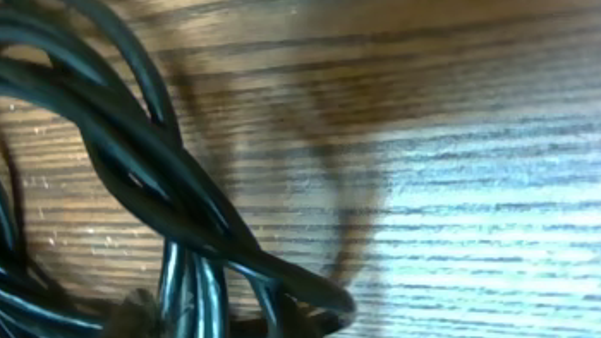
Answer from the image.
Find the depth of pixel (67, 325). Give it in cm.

roughly 16.1cm

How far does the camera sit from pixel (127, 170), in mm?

roughly 113mm

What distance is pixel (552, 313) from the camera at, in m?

roughly 0.127m

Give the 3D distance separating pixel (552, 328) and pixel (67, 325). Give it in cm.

roughly 12.6cm

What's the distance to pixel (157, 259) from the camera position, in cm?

roughly 15.3cm

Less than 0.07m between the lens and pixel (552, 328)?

no

